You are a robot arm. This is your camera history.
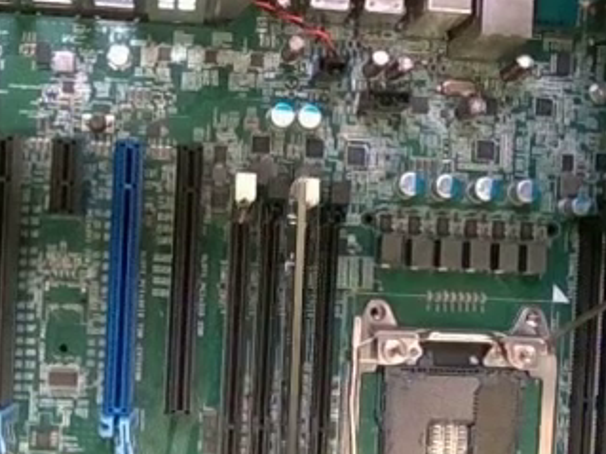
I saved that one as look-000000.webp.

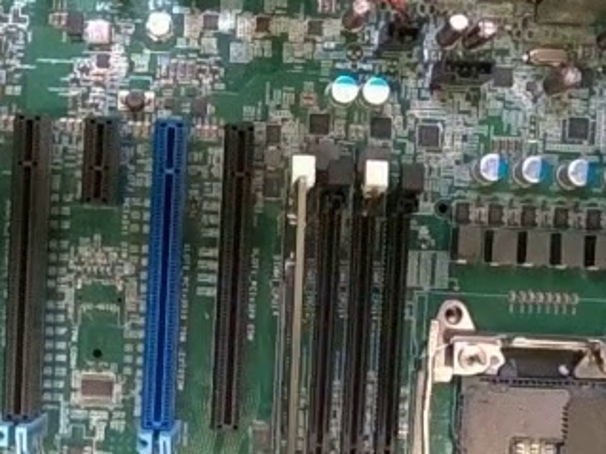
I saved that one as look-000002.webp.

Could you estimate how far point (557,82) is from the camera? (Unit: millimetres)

233 mm

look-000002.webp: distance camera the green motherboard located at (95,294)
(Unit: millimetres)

221 mm

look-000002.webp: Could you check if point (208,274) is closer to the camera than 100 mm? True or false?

false

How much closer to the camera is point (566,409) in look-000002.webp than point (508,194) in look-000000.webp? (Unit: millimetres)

39 mm

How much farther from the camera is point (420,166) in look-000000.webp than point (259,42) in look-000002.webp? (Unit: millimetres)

39 mm

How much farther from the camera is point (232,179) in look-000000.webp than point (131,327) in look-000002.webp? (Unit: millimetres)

36 mm

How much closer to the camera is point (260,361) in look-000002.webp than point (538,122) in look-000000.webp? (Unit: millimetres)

53 mm

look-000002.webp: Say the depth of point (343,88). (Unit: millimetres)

224 mm

